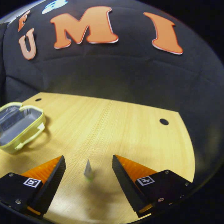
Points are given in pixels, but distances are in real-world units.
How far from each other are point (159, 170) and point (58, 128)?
435 millimetres

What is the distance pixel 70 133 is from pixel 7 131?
36.0 centimetres

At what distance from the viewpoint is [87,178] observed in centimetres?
21.4

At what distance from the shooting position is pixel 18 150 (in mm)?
217

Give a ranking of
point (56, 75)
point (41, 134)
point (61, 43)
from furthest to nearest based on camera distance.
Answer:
point (56, 75) → point (61, 43) → point (41, 134)

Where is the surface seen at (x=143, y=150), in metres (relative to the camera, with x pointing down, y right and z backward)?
(0.148, 0.120, -0.320)

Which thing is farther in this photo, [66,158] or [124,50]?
[124,50]

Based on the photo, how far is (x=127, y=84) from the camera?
0.53m

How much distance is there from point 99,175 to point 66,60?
2.109 ft

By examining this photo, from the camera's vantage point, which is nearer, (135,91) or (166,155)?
(166,155)

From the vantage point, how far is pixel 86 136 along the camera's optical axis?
1.171 feet

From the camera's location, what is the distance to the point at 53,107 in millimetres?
527

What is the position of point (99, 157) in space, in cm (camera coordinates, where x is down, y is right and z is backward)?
(16.1, -3.1, -28.2)

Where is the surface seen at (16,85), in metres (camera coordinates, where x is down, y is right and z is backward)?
(-0.318, -0.879, -0.596)

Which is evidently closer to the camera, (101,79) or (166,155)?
(166,155)

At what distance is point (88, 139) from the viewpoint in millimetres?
345

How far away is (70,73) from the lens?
0.54 m

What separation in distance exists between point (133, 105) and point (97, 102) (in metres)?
0.22

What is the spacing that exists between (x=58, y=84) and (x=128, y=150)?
651 millimetres

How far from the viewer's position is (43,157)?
240 mm

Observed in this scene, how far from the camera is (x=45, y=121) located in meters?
0.41

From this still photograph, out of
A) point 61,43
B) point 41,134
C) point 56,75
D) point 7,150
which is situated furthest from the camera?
point 56,75

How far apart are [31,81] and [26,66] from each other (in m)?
0.17
